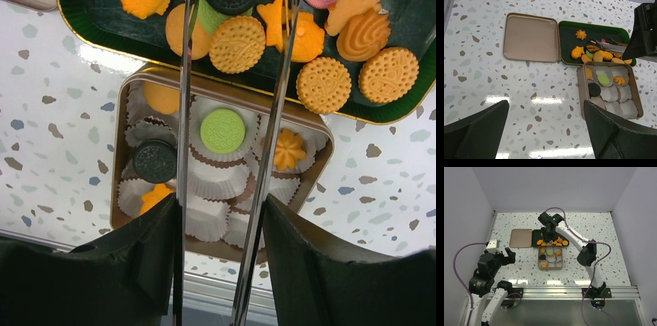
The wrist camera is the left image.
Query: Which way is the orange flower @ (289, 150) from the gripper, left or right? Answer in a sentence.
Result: That's right.
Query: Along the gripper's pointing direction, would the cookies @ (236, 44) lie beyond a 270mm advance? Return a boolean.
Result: false
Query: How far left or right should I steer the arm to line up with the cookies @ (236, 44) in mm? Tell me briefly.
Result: 12mm right, roughly.
